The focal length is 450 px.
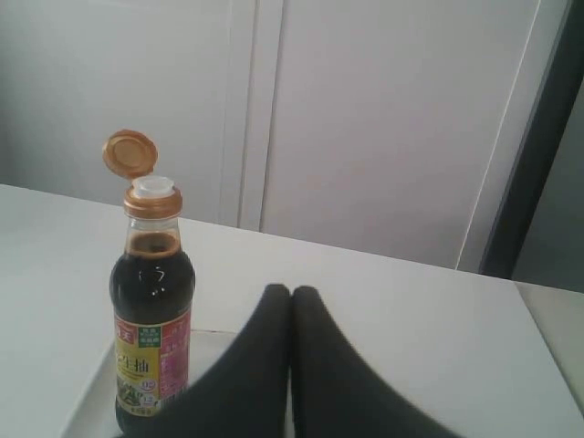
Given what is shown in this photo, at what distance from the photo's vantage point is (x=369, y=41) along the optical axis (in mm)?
1003

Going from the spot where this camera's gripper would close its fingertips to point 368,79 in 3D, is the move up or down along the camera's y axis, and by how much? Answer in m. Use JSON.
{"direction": "up", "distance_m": 0.305}

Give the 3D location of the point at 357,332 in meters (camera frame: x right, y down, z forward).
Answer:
(0.084, 0.169, 0.569)

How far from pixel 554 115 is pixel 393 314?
612mm

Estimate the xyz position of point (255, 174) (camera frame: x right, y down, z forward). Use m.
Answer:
(-0.092, -0.064, 1.189)

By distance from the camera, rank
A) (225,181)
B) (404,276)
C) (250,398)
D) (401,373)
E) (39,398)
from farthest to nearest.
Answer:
(225,181) > (404,276) > (401,373) > (39,398) > (250,398)

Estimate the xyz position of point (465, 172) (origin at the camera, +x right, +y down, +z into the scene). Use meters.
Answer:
(0.411, -0.063, 1.061)

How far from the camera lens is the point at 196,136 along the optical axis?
117.5cm

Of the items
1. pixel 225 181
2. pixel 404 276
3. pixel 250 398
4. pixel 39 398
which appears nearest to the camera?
pixel 250 398

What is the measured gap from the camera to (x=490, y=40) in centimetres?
95.2

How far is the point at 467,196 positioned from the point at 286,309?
3.512ft

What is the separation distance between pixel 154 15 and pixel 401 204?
753 mm

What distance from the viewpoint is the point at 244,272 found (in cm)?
66.9

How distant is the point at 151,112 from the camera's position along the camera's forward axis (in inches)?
46.01

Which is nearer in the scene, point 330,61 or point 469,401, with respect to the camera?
point 469,401

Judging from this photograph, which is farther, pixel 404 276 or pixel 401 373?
pixel 404 276

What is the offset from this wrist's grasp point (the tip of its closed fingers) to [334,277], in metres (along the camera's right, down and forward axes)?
(0.066, 0.087, 0.559)

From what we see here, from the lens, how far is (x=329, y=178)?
115.0cm

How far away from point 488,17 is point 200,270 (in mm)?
775

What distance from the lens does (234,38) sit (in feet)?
3.496

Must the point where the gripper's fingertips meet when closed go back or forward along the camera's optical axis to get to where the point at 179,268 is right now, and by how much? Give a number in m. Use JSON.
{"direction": "forward", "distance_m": 0.236}

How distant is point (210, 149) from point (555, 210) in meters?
0.829

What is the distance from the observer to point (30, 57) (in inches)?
45.67

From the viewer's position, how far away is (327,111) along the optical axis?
108.5cm

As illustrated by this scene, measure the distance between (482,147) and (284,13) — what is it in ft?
1.782

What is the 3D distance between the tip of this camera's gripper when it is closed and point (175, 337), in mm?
279
